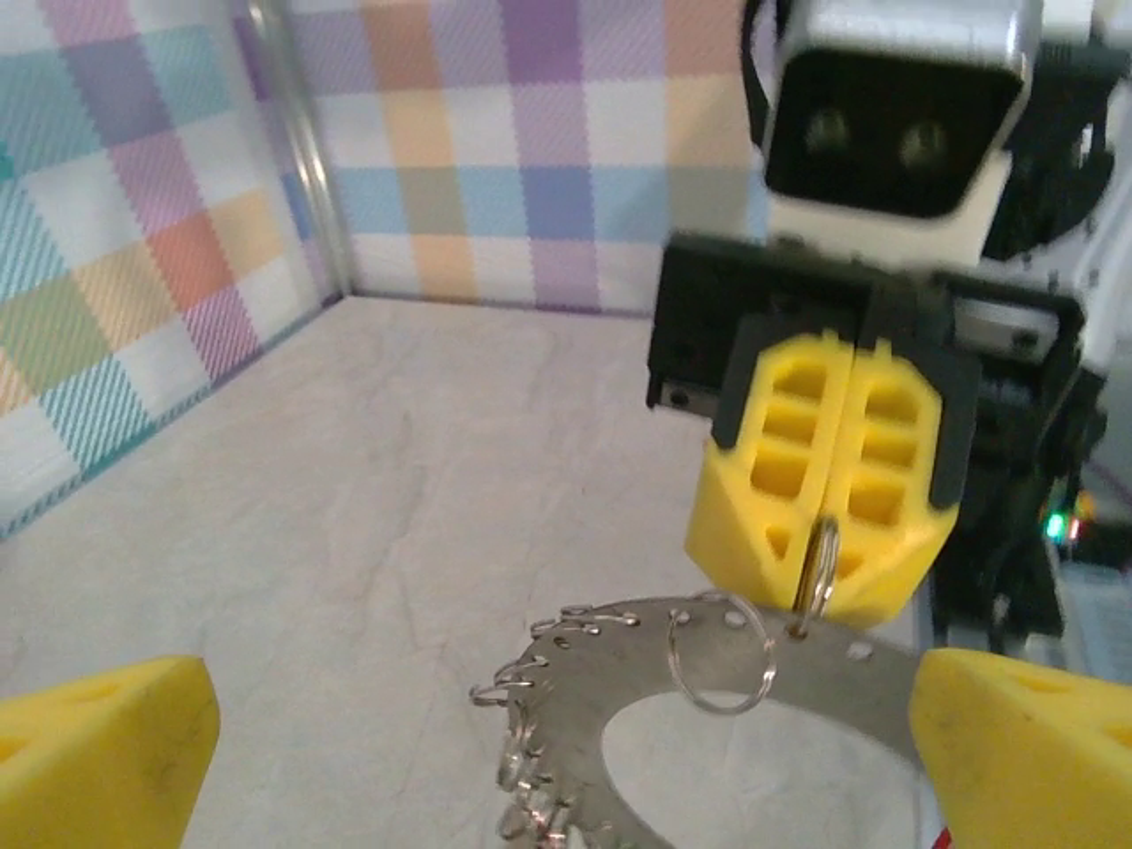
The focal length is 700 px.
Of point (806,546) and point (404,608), point (404,608) is lower.
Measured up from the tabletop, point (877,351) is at 0.288 meters.
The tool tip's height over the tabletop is 0.286 meters.
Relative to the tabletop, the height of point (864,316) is 0.291 meters.
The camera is 0.368 meters above the tabletop.
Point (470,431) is 0.000 meters above the tabletop.
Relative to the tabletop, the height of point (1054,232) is 0.265 meters.
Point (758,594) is 0.261 meters above the tabletop.
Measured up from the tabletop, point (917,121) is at 0.335 meters.
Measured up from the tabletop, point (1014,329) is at 0.282 meters.
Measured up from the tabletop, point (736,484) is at 0.275 meters.
